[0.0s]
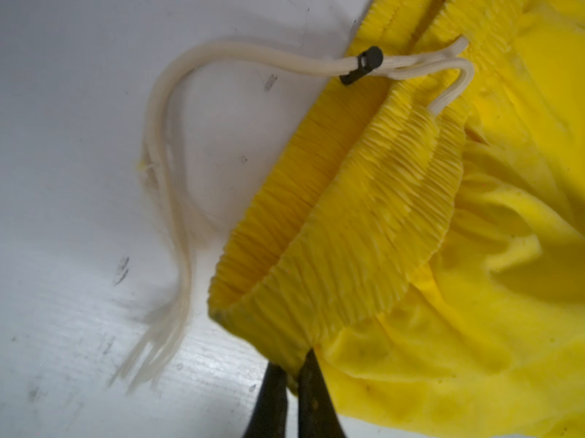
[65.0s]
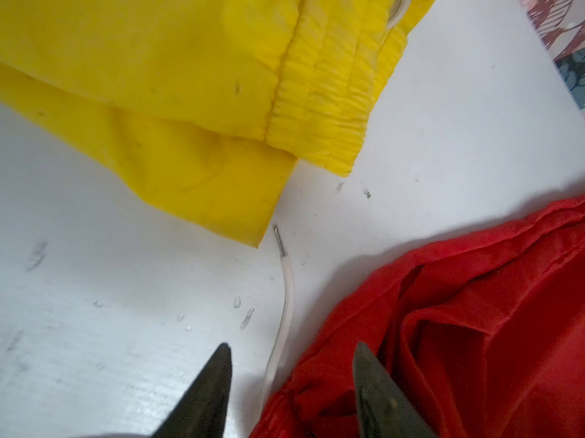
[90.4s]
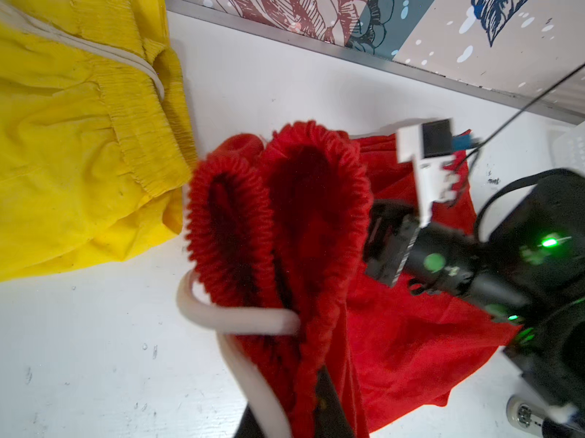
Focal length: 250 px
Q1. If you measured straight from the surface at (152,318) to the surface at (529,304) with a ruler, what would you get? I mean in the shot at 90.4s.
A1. The distance is about 334 mm.

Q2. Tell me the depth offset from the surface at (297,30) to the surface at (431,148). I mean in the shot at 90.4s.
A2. My estimate is -141 mm.

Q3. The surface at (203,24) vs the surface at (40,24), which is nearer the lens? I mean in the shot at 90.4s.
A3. I'd say the surface at (40,24).

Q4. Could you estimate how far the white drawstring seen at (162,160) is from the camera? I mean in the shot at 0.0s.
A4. The depth is 109 mm.

